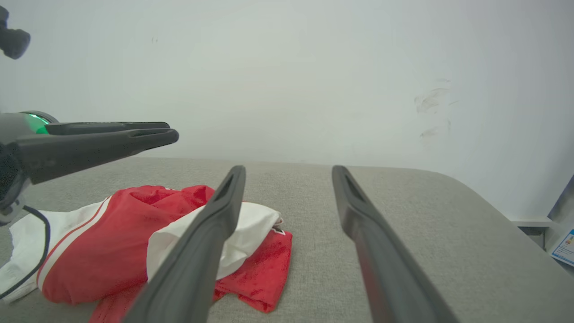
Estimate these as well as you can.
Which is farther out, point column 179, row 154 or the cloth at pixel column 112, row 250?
point column 179, row 154
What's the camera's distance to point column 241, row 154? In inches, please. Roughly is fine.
27in
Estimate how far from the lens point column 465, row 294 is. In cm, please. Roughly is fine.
21cm
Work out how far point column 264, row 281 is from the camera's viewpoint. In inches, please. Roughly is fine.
8in
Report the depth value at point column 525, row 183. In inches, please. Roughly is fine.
25in
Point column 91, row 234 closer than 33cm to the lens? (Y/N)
Y
